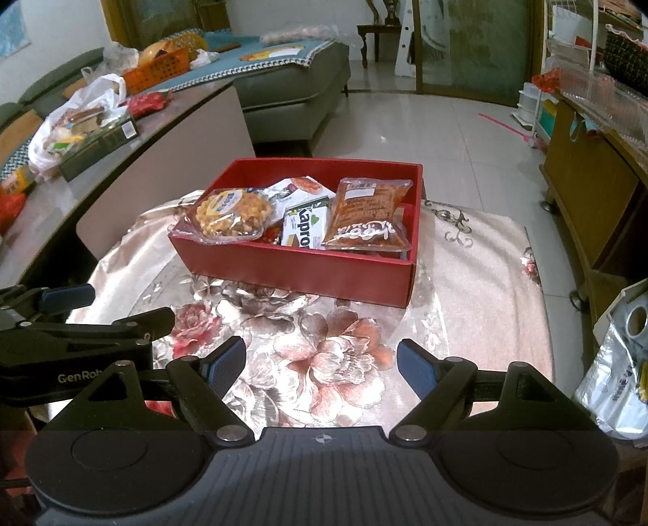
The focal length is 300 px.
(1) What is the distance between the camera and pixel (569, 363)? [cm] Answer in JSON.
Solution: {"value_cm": 46.4}
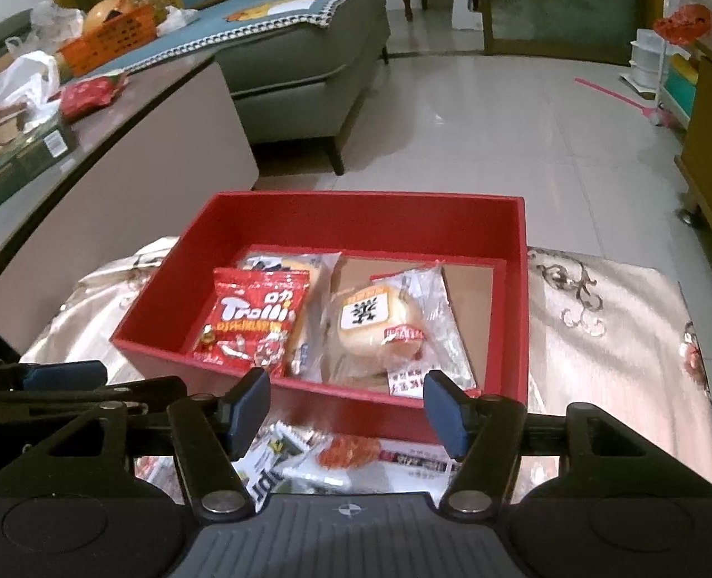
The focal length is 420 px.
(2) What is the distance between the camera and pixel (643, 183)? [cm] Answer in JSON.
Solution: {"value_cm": 79.8}
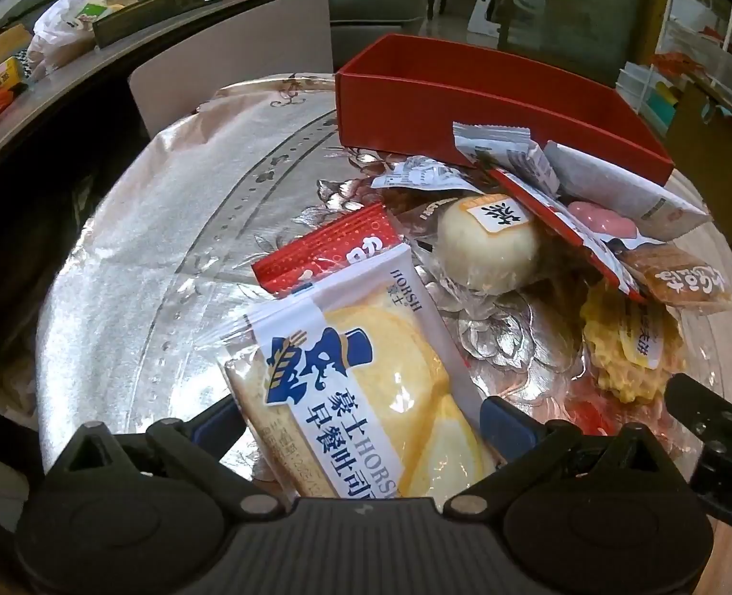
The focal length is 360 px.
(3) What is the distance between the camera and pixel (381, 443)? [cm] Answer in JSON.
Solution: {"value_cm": 12.3}
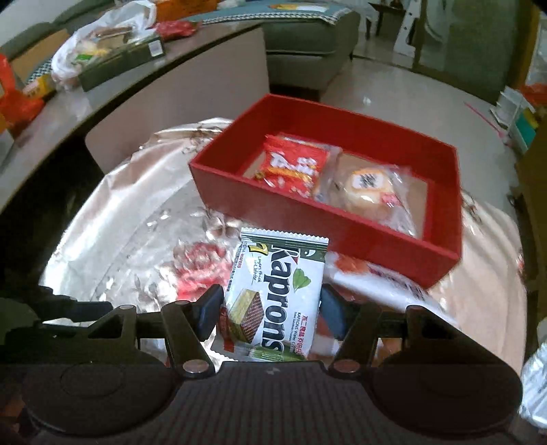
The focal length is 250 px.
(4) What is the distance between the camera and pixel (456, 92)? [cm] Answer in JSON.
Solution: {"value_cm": 111.0}
